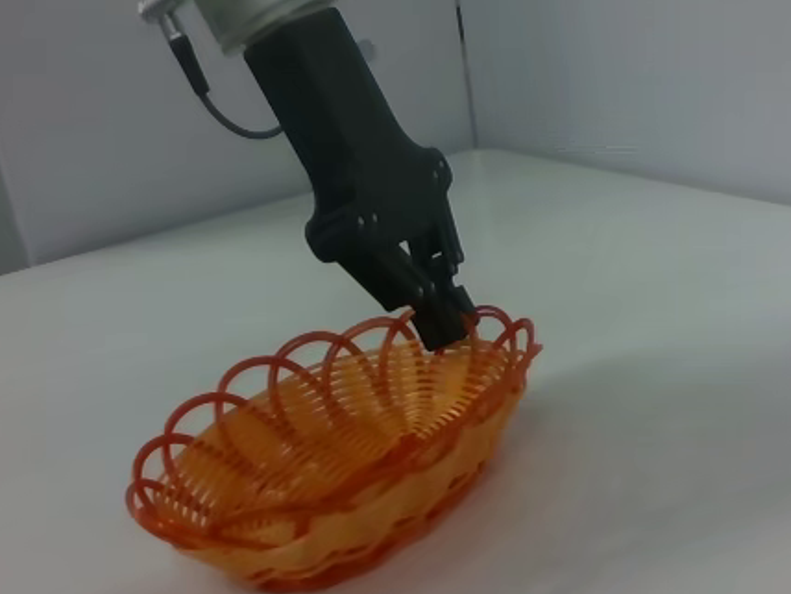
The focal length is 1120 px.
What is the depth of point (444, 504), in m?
0.41
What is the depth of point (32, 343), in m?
0.67
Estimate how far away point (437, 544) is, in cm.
38.8
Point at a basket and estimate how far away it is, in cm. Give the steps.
Position in the image: (316, 476)
Edges: (155, 535), (528, 366)
Apparent size = sqrt((528 - 155)^2 + (535 - 366)^2) = 409 px
True size ≈ 15.1 cm
Distance from the camera = focal length * true size / apparent size = 1120 * 15.1 / 409 = 41.3 cm
